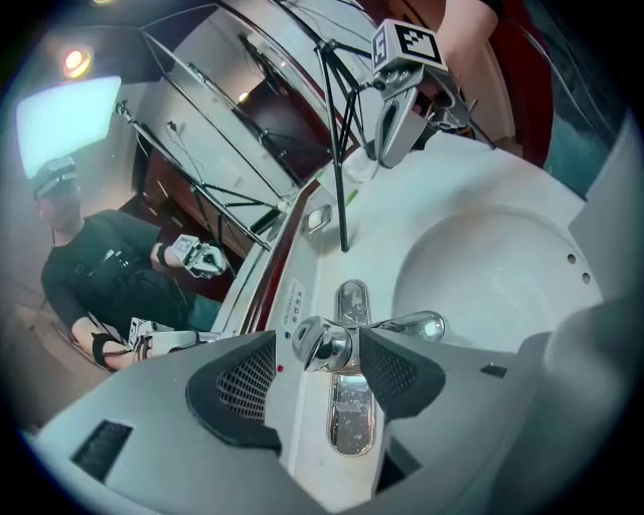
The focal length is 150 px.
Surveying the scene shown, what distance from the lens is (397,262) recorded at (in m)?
0.259

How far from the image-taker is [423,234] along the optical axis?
0.259 metres

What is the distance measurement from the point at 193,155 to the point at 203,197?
0.453 m

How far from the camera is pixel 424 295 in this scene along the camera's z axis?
216 millimetres

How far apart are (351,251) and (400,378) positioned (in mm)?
299

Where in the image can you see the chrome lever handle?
(323, 344)

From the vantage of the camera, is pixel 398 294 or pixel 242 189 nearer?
pixel 398 294

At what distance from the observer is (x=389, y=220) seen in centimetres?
33.8

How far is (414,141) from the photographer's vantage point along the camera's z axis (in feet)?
0.444

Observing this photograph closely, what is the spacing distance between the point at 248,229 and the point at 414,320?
0.475 m

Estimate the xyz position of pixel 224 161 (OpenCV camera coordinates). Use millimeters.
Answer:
(-499, -498, 649)

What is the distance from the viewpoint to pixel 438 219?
0.838ft

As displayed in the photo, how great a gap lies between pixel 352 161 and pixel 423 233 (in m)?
0.417

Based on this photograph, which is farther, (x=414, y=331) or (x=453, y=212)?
(x=453, y=212)

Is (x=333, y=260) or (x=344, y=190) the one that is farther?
(x=344, y=190)

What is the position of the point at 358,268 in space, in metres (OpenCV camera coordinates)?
(0.081, 0.026, 0.307)

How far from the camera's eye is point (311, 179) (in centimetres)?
48.4

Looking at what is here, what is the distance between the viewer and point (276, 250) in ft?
0.934
